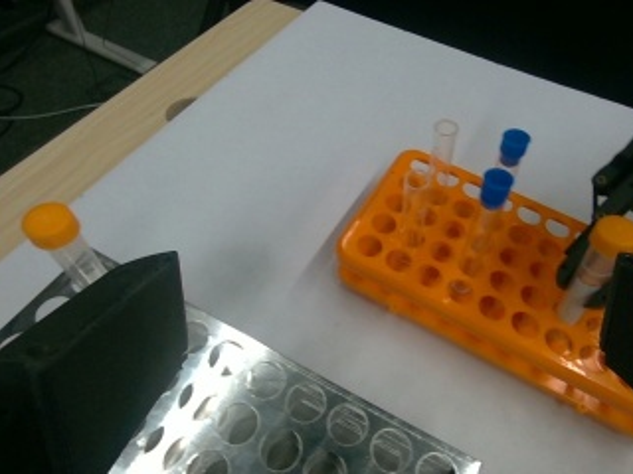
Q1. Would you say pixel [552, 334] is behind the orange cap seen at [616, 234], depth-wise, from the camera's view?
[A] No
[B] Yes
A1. B

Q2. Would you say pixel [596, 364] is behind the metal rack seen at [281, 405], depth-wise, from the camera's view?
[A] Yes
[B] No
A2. A

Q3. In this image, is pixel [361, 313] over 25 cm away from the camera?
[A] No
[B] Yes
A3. B

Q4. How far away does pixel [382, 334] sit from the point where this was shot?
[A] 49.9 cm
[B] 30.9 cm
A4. B

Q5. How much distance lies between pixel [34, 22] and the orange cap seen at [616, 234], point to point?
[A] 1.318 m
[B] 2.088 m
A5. B

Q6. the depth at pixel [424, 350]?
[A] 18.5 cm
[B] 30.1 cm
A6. B

